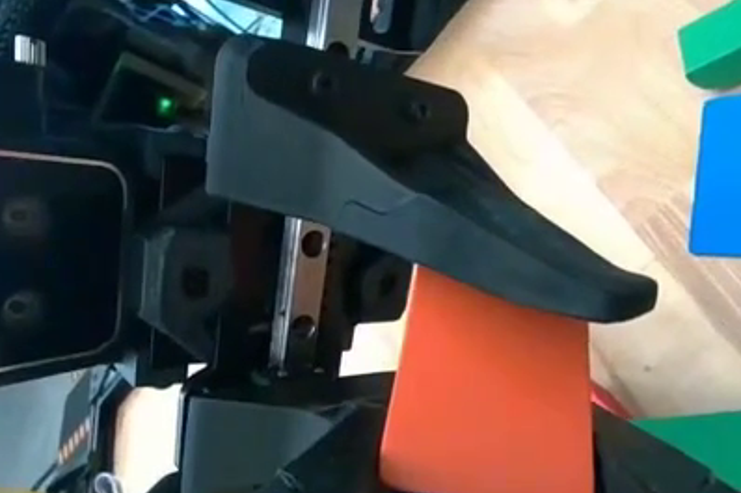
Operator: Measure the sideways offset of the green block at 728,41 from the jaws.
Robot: right: 122 millimetres
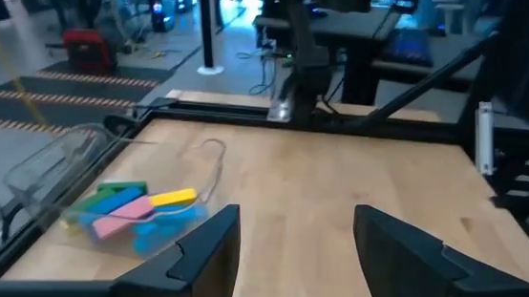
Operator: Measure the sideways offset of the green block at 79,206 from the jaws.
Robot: left: 286 millimetres
